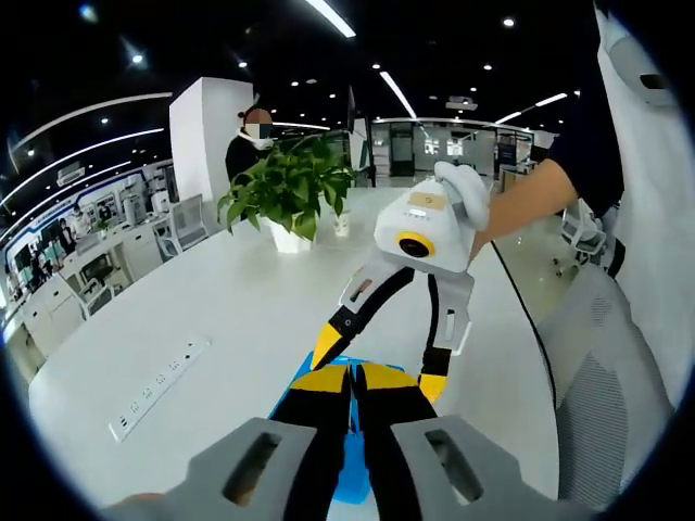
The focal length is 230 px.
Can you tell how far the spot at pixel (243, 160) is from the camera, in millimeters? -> About 1244 mm.
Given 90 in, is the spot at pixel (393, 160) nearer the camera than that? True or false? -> False.
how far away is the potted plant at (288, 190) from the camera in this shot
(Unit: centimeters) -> About 53 cm.
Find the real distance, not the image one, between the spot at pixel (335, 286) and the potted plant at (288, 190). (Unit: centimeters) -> About 26 cm.
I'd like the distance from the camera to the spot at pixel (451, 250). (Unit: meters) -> About 0.15 m.
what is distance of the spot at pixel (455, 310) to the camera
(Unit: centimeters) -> About 17 cm.
